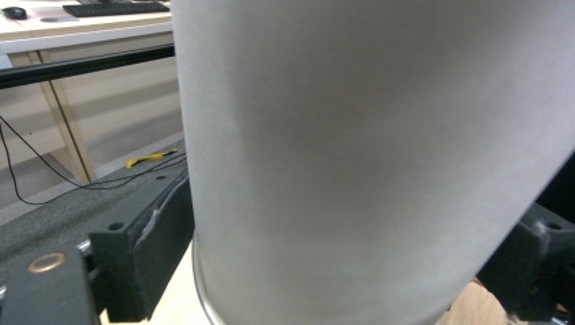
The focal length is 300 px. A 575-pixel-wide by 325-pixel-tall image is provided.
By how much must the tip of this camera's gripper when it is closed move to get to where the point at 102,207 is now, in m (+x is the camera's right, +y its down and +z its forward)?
(-0.858, 0.199, 1.224)

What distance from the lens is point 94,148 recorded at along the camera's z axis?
1.648 meters

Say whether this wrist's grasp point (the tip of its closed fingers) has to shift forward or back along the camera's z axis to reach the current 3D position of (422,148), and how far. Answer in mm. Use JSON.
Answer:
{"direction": "back", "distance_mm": 72}

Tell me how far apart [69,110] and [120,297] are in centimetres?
149.1

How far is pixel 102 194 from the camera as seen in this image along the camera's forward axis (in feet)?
4.604

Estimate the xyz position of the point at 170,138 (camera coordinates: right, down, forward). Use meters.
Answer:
(-0.739, -0.151, 1.847)

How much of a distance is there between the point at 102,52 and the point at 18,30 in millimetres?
255

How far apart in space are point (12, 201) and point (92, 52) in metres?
0.706

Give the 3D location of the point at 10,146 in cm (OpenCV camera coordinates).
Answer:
(-107.2, -6.1, 112.9)

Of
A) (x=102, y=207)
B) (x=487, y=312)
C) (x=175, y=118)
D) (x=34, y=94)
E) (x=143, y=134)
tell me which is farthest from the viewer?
(x=175, y=118)

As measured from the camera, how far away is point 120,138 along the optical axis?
175.3cm

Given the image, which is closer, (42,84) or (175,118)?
(42,84)

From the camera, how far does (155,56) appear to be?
1014mm

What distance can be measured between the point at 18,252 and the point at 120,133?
852 mm

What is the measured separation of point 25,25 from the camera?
1.051m

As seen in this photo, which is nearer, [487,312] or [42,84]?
[487,312]

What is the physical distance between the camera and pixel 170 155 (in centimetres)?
172.2

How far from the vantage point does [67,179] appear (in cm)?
138.4

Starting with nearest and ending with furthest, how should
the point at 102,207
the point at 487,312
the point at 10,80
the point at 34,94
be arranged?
the point at 487,312 < the point at 10,80 < the point at 34,94 < the point at 102,207

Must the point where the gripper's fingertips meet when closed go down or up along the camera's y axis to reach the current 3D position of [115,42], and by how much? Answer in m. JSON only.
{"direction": "up", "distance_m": 0.513}

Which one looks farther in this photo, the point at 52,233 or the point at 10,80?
the point at 52,233

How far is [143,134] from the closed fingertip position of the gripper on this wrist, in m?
1.951

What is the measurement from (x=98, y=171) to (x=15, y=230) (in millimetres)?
423

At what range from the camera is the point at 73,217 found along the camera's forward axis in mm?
1274

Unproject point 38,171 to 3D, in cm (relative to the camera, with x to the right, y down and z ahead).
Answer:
(-108.6, 3.7, 127.1)

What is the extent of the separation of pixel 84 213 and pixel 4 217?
27.4 cm

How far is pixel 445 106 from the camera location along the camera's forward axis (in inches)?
1.54
